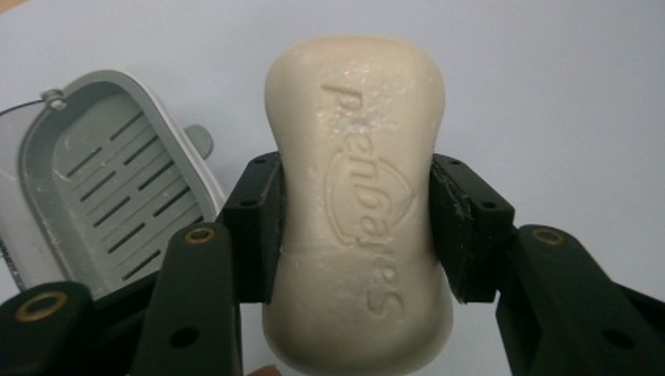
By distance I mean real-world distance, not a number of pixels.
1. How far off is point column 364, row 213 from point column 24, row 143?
roughly 7.2 inches
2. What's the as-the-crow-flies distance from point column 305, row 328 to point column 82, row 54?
roughly 9.6 inches
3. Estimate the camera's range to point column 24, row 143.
roughly 6.6 inches
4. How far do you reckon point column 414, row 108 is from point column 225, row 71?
roughly 6.8 inches
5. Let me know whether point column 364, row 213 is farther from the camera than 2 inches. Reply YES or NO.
YES
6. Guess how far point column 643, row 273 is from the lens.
roughly 7.9 inches
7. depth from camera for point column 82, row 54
roughly 8.8 inches
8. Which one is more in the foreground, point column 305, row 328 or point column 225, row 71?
point column 305, row 328
